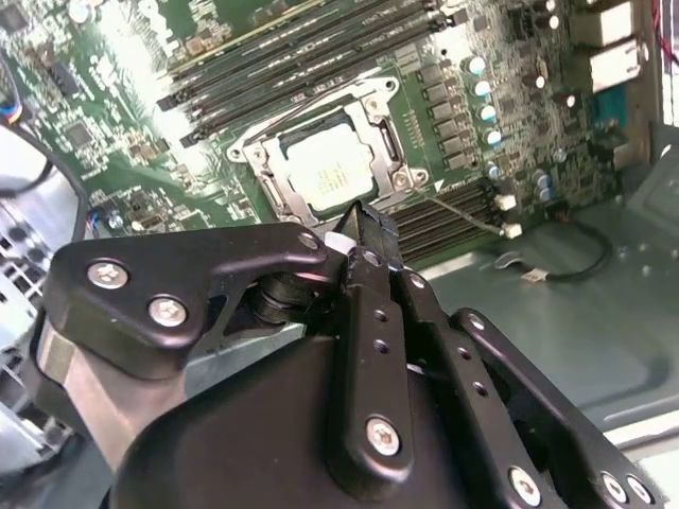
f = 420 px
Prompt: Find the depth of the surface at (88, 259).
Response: 2.9 inches.

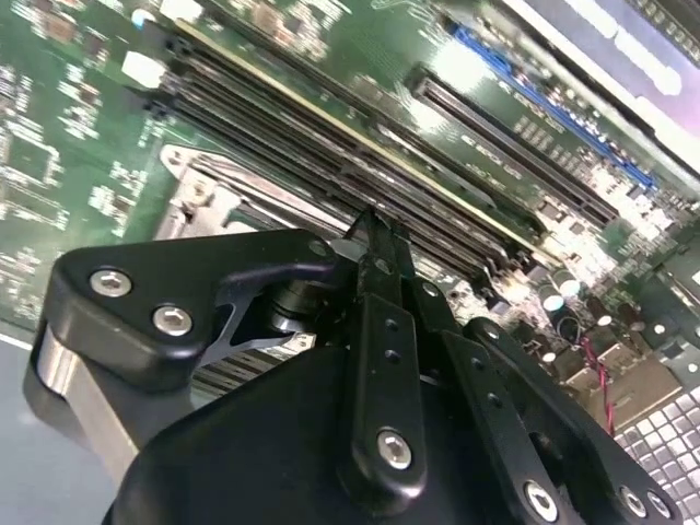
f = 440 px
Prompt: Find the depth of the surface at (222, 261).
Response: 3.6 inches.

